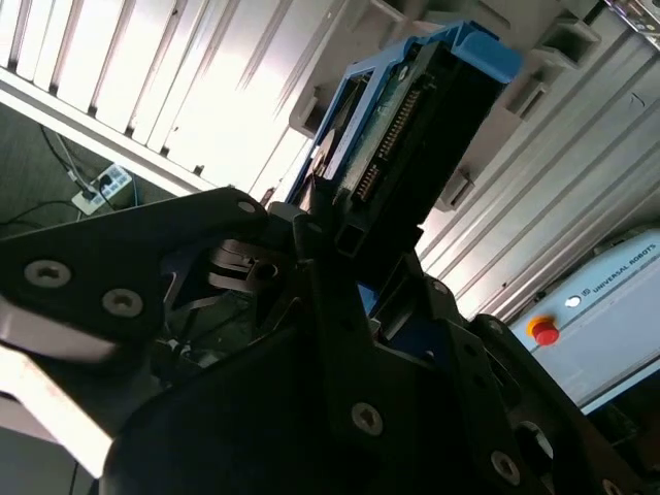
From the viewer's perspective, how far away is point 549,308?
49.7cm

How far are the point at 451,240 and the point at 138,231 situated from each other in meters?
0.451

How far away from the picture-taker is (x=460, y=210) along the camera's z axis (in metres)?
0.474

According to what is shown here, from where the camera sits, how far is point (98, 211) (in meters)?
1.355

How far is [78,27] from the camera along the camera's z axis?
37.9 cm

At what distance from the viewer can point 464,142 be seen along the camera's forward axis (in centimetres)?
11.5

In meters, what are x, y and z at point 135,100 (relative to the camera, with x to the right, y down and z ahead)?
(-0.196, -0.148, 0.414)

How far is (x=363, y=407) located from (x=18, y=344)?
0.056m

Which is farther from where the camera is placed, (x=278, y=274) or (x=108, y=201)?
(x=108, y=201)

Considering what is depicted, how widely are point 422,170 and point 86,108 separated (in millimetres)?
425

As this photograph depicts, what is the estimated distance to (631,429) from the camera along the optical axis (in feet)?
5.920

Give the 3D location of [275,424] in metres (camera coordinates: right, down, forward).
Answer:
(-0.008, 0.028, 0.064)

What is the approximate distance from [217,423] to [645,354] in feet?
2.187

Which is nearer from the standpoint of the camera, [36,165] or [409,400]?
[409,400]

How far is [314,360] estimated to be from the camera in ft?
0.247

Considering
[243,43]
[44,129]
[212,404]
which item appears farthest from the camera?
[44,129]

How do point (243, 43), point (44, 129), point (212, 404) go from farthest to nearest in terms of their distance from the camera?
1. point (44, 129)
2. point (243, 43)
3. point (212, 404)

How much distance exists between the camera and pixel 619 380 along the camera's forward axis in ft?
1.870

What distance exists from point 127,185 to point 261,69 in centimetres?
107.8

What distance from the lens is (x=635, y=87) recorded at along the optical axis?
40.1 centimetres

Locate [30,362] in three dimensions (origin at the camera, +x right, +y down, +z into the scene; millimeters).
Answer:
(-46, 18, 63)

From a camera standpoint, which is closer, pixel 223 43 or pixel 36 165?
pixel 223 43

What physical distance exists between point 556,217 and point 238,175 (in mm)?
369
